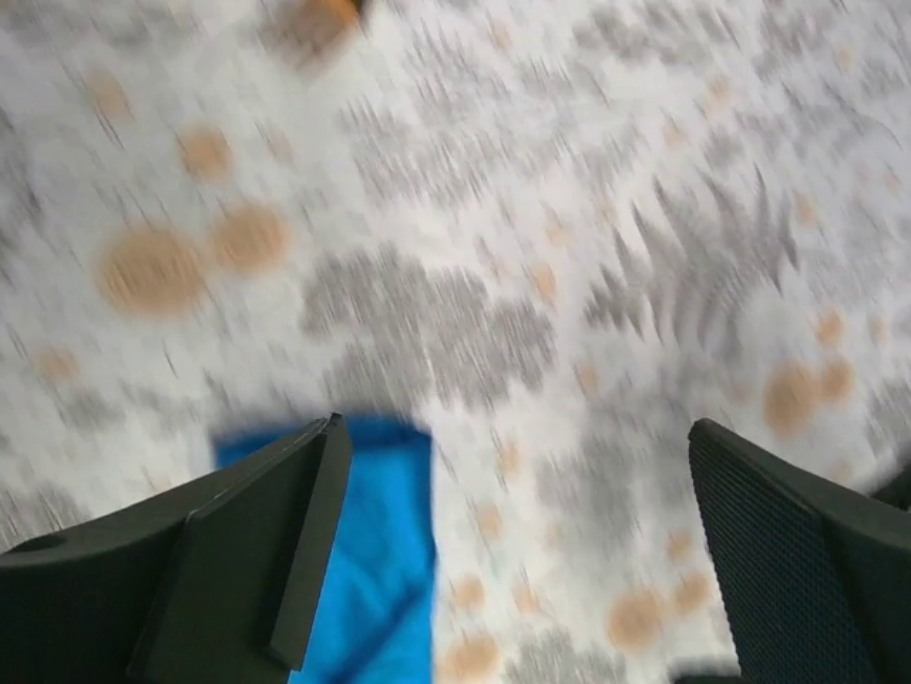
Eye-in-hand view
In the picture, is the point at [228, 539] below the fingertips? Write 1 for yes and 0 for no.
1
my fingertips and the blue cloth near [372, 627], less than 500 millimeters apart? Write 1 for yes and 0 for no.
1
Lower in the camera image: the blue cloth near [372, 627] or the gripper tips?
the blue cloth near [372, 627]
